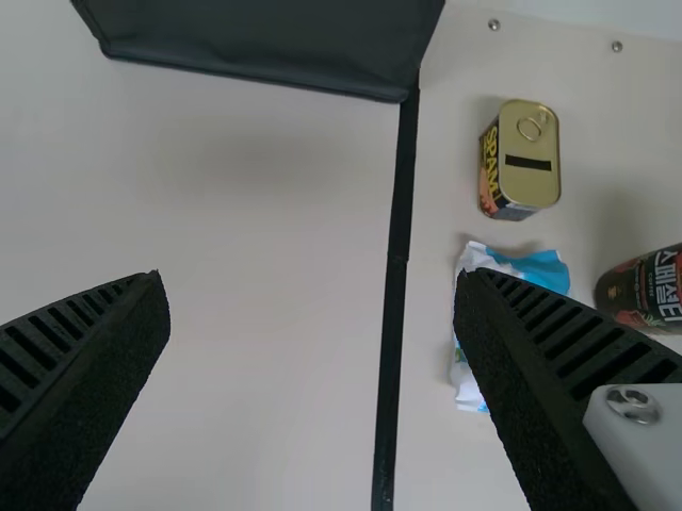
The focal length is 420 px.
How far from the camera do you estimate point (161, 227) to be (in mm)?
358

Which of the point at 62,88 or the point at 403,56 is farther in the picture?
the point at 62,88

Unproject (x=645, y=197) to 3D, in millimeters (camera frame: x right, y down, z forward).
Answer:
(304, -58, 415)

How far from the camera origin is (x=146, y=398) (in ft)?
1.065

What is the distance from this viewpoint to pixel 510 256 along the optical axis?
38.5 centimetres

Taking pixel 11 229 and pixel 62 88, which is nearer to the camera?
pixel 11 229

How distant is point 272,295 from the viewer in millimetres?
354

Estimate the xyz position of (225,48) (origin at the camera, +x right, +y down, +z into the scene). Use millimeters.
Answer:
(-104, -184, 370)

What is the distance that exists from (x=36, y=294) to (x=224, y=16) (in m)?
0.271

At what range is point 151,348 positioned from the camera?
105 millimetres

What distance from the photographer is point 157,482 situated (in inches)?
12.27

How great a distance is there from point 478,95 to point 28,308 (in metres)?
0.451

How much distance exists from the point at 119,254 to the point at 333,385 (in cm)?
20.9

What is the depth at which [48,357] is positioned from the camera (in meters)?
0.078

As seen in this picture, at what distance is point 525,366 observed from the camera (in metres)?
0.076

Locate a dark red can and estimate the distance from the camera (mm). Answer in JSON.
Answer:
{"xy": [644, 290], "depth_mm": 326}

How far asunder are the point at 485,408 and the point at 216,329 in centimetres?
22.4

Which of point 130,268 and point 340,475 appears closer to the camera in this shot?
point 340,475
